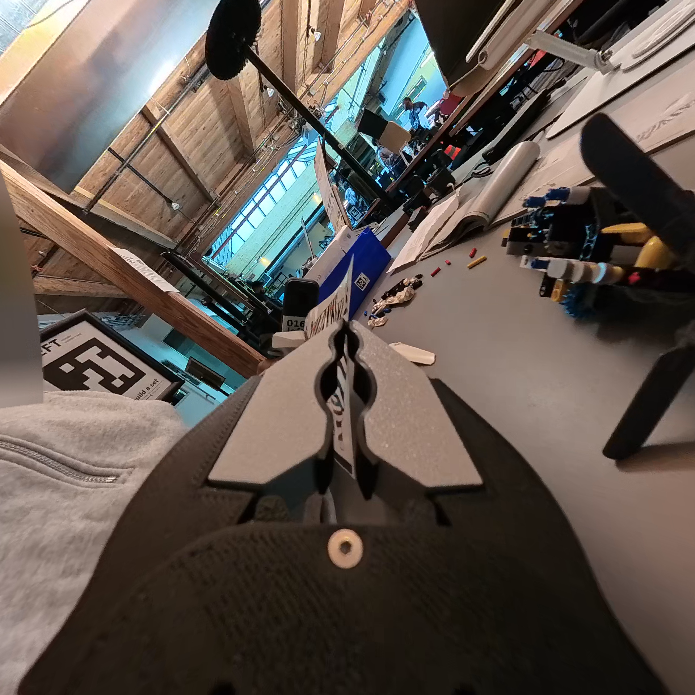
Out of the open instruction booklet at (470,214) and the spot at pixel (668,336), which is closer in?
spot at pixel (668,336)
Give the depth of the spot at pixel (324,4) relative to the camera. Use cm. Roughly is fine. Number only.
474
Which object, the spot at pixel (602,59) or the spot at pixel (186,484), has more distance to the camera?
spot at pixel (602,59)
